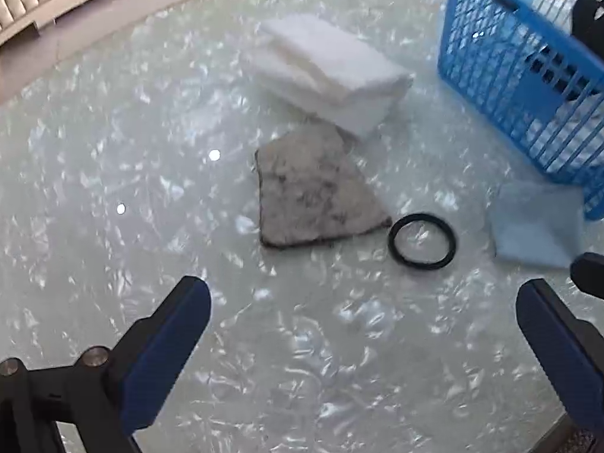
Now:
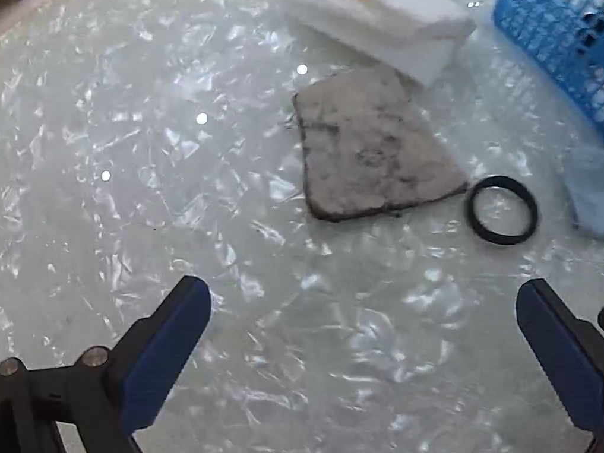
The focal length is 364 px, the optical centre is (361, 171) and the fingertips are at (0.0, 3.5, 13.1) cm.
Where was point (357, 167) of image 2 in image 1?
[299, 208]
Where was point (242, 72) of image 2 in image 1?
[219, 131]
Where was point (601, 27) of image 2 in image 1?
[521, 72]
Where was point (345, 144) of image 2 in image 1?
[290, 190]
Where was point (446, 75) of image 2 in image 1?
[384, 126]
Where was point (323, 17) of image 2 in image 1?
[279, 85]
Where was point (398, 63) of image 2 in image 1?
[339, 120]
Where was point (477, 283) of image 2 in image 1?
[397, 302]
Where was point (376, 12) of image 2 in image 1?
[318, 81]
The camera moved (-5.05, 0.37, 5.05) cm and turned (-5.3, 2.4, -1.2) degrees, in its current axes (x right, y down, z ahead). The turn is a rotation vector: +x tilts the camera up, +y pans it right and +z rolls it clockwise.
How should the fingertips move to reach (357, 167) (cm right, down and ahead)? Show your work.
Same point in image 1: (299, 208)
Lens distortion: small
With the camera's turn undone = (299, 208) rotated by (5.3, -2.4, 1.2) degrees = (283, 173)
Disparity in x = 283 − 357 = -74 px
Pixels from centre = 283 − 361 = -78 px
Depth = (focal length × move right − pixels from centre × move ahead) / disparity = (364 × (-5.05) − (-78) × 5.05) / (-74) = (-1838.2 − (-393.9)) / (-74) = -1444.3 / (-74) = 19.5 cm
Right of the camera = (x − centre x) × depth / focal length = (357 − 361) × 19.5 / 364 = -0.2 cm
Down from the camera = (y − centre y) × depth / focal length = (167 − 171) × 19.5 / 364 = -0.2 cm
From the fingertips = (right, down, depth) − fingertips = (-0.2, -0.2, 19.5) − (0.0, 3.5, 13.1) = (-0.2, -3.7, 6.4) cm
Between the fingers? no
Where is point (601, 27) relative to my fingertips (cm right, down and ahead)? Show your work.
Same point in image 1: (521, 72)
Lens distortion: too large to triangulate
Estimated depth ≈ 20.1 cm
Right of the camera ≈ 17.1 cm
Down from the camera ≈ -10.2 cm
From the fingertips = (right, down, depth) − fingertips = (17.1, -10.2, 20.1) − (0.0, 3.5, 13.1) = (17.1, -13.7, 7.0) cm
Between the fingers? no
